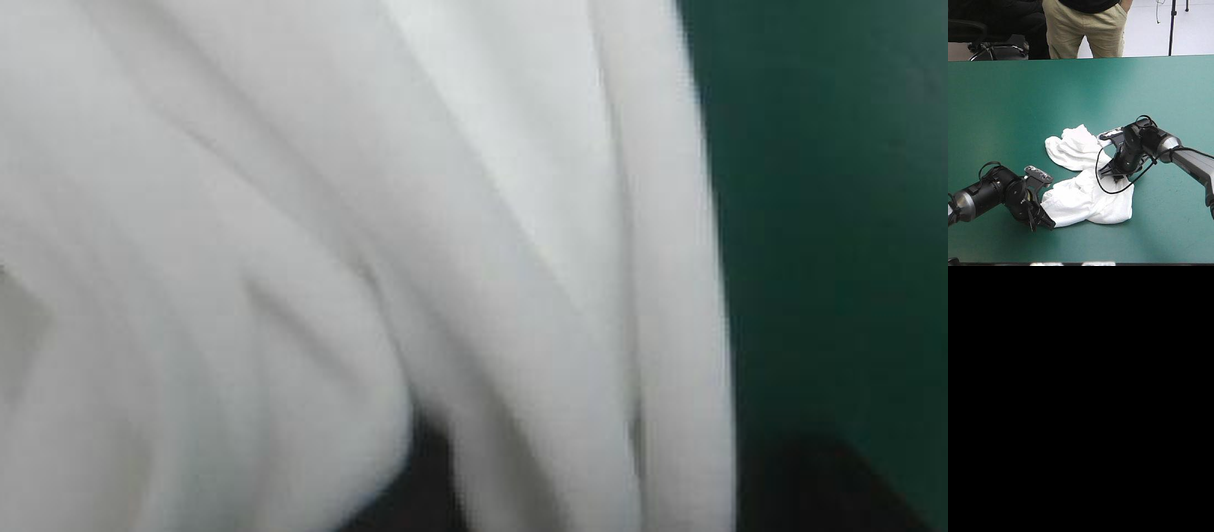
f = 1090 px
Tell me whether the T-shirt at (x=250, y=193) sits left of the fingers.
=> yes
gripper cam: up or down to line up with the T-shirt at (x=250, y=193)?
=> up
